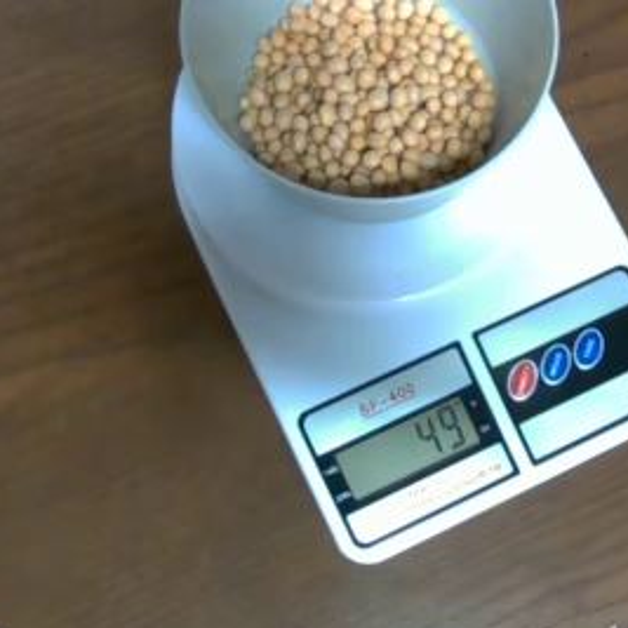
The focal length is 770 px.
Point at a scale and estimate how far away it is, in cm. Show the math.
Position in the image: (459, 339)
Edge pixels: (240, 337), (588, 172)
Span in the image = sqrt((588 - 240)^2 + (337 - 172)^2) = 385 px
True span: about 15.0 cm
Distance from the camera = focal length * true span / span in the image = 770 * 15.0 / 385 = 30.0 cm
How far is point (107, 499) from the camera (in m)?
0.295
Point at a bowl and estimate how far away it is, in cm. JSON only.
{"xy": [525, 62], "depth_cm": 25.9}
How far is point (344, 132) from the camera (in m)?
0.261
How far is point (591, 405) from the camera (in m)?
0.293
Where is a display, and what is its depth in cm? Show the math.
Position in the image: (431, 436)
Edge pixels: (346, 476), (468, 420)
Span in the image = sqrt((468 - 346)^2 + (476 - 420)^2) = 134 px
True span: about 5.0 cm
Distance from the camera = focal length * true span / span in the image = 770 * 5.0 / 134 = 28.7 cm
